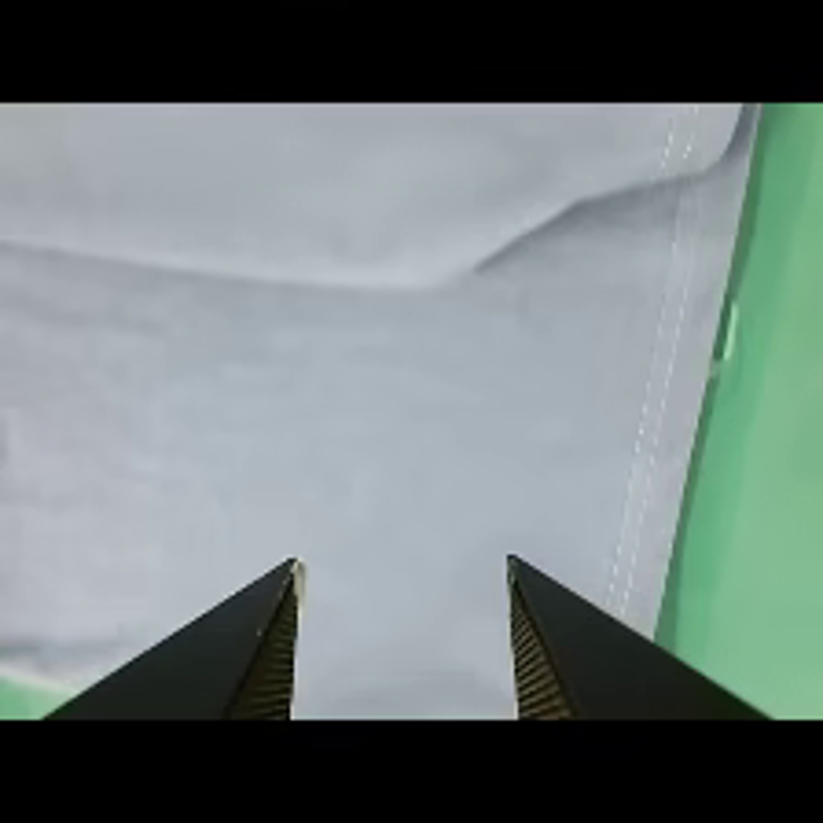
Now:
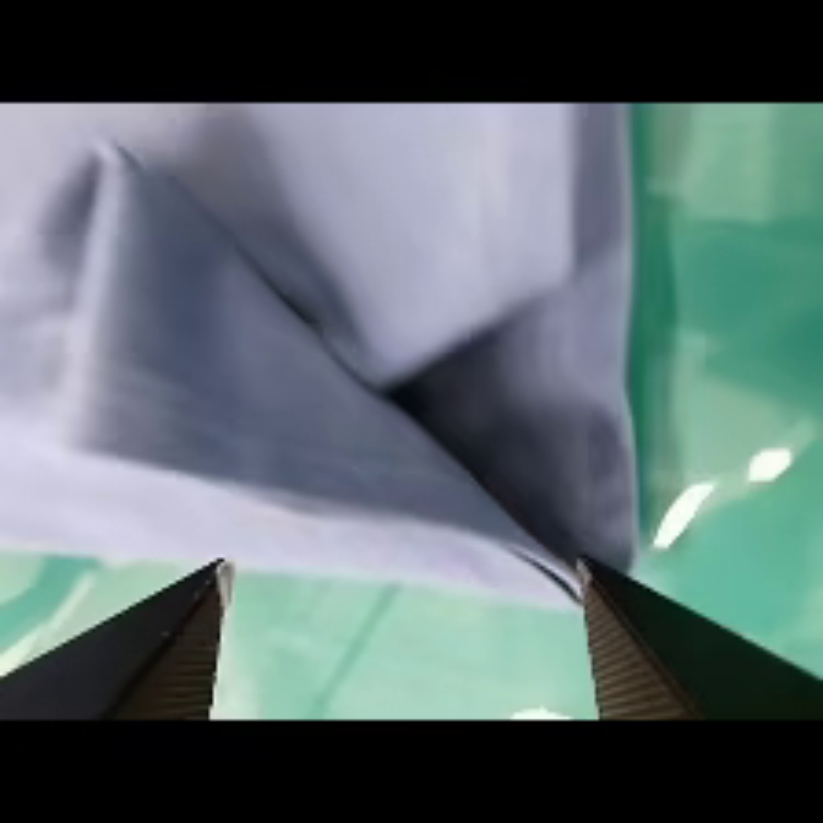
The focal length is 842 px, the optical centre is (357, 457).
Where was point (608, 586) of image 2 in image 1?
on the gripper
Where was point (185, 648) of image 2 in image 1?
on the gripper
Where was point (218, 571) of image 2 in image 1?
on the gripper
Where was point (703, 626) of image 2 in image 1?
on the gripper
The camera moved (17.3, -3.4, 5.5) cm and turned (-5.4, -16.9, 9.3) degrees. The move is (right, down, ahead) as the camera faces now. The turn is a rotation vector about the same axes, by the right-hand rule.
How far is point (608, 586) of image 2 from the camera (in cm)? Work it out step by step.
In image 1: it moves with the camera, so can't triangulate
Depth: about 15.8 cm
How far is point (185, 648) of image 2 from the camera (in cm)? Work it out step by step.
In image 1: it moves with the camera, so can't triangulate
Depth: about 14.1 cm
